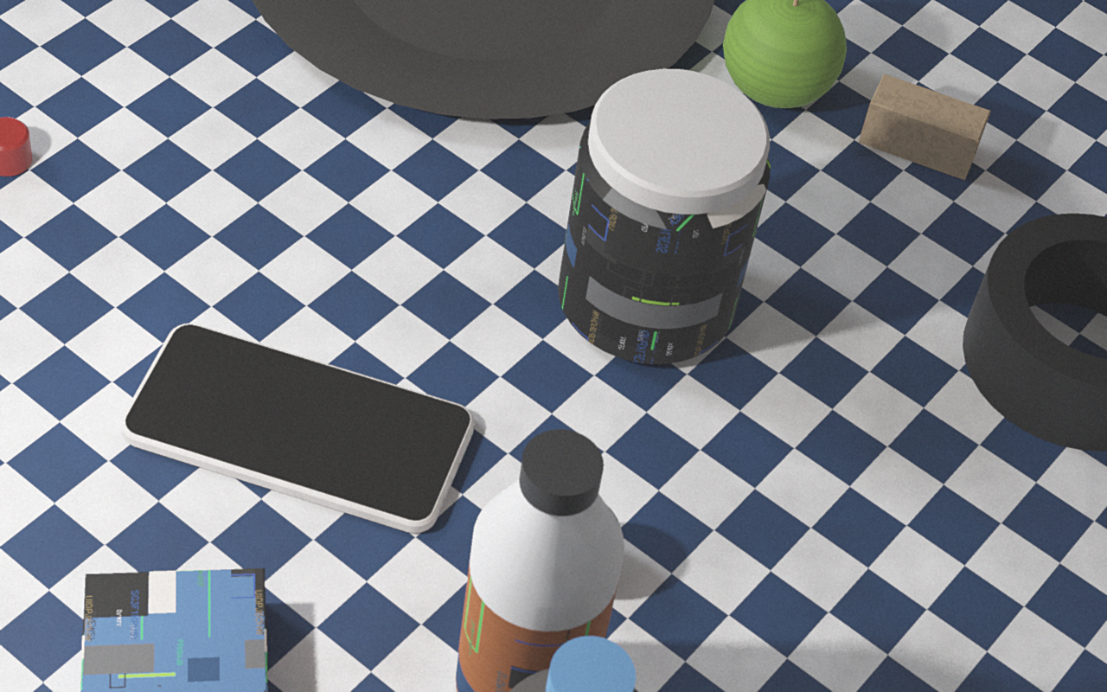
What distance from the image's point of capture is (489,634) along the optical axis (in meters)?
0.818

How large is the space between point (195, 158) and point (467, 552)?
0.274 metres

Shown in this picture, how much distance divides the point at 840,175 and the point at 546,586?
0.410m

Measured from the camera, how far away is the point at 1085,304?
3.521ft

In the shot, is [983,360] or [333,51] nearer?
[983,360]

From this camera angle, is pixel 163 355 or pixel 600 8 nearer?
pixel 163 355

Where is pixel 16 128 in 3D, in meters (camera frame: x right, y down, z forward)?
(-0.268, -0.108, 1.051)

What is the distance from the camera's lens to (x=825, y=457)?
0.997 m

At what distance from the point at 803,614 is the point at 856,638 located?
2.5 centimetres

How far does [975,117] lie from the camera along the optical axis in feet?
3.648

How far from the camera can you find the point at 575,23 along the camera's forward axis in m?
1.167

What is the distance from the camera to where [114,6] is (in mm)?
1144

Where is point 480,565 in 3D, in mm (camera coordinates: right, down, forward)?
(-28, 83, 796)

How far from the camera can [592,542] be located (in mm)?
784

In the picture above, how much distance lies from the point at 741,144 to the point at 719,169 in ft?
0.065

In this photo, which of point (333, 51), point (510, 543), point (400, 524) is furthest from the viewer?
point (333, 51)

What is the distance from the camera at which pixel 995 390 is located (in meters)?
1.020
